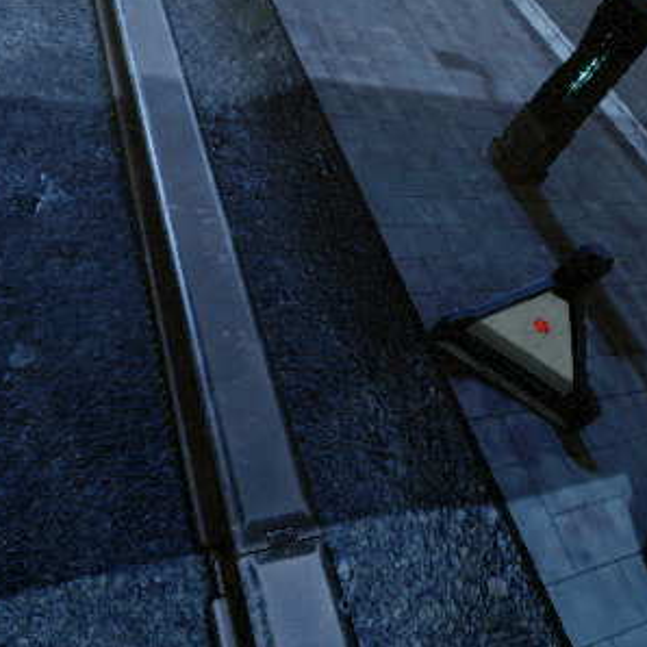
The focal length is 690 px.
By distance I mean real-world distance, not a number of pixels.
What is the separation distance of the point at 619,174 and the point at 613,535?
5.50m

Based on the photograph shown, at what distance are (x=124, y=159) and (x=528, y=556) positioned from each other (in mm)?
5352

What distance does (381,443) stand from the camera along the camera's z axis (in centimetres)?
636

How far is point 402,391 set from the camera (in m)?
6.43

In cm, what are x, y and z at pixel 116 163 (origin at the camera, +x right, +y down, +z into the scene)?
(-230, -179, 749)

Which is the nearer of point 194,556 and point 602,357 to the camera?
point 194,556

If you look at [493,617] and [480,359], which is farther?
[480,359]

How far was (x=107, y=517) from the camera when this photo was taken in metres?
5.58

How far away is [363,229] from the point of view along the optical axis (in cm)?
707

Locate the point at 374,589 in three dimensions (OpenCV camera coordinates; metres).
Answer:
(0.39, 1.97, 5.90)

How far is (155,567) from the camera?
554cm

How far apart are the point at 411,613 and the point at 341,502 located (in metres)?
0.94

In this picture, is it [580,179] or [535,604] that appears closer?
[535,604]

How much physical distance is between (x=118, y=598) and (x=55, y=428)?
133 cm

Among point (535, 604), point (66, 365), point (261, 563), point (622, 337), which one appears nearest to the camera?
point (261, 563)

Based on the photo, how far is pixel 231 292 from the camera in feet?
20.4

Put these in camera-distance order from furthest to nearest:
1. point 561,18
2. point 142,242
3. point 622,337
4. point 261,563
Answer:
point 561,18 > point 622,337 > point 142,242 > point 261,563

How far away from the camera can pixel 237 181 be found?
7812 mm

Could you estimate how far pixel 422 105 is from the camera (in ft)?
28.2

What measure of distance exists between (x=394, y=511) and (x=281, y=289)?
2.34 metres

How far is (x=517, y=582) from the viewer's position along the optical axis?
5608mm

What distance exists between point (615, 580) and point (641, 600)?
8.8 inches

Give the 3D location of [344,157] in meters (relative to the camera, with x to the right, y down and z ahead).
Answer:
(0.23, -1.83, 7.38)
